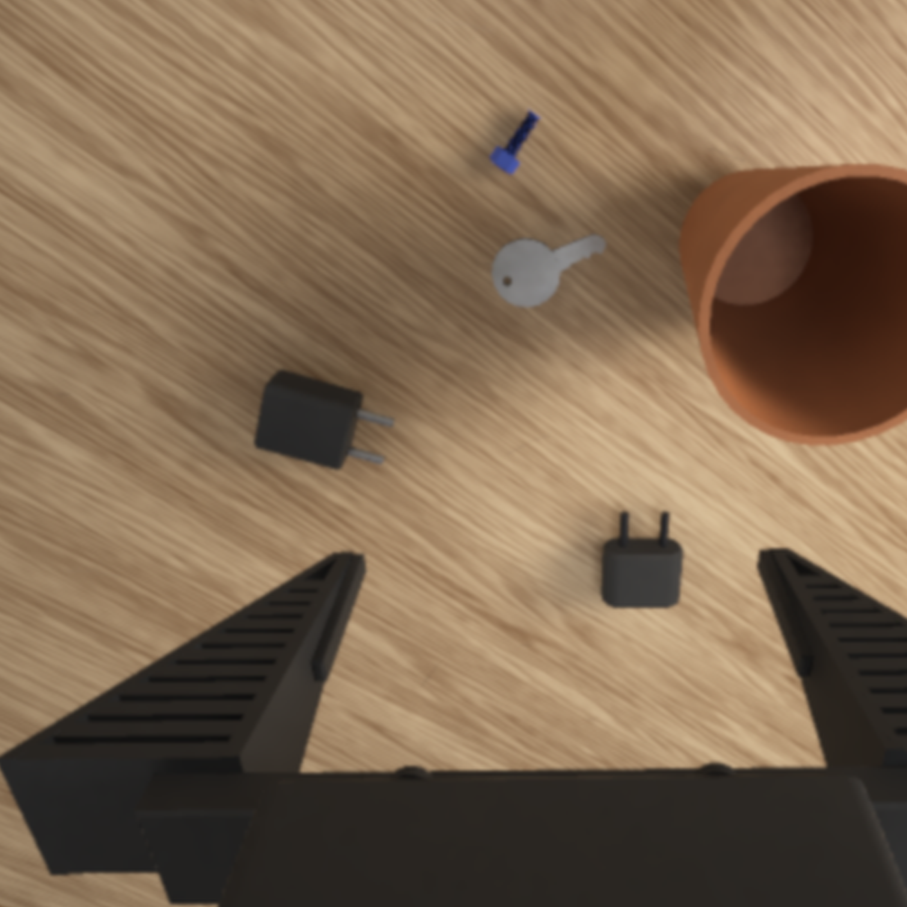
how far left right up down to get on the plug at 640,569 0.038 m right / 0.135 m down.
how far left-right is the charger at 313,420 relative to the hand 0.103 m left.
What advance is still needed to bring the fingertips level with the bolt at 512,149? 0.201 m.
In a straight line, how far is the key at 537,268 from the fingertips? 0.203 m.
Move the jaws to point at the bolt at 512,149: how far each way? 0.018 m left / 0.048 m up.
